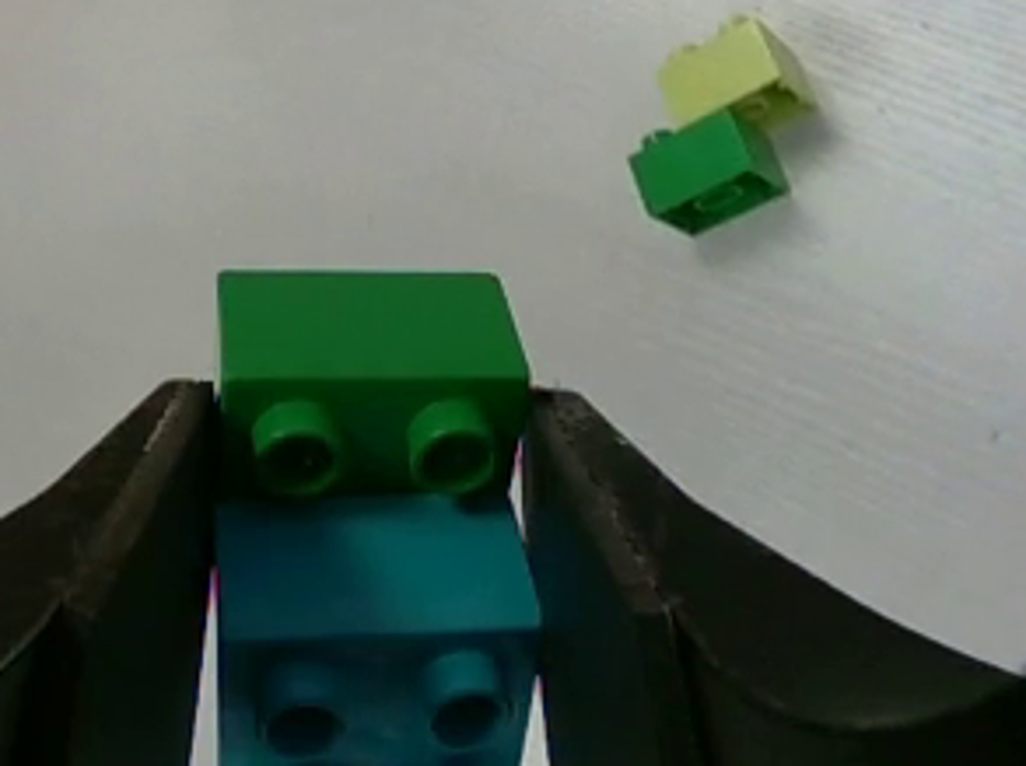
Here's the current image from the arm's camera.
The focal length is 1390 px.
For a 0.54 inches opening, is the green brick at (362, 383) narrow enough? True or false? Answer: False.
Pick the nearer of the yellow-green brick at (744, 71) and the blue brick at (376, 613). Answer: In the comparison between the yellow-green brick at (744, 71) and the blue brick at (376, 613), the closer to the camera is the blue brick.
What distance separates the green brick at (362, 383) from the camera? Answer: As far as I can tell, the green brick at (362, 383) is 5 inches from the camera.
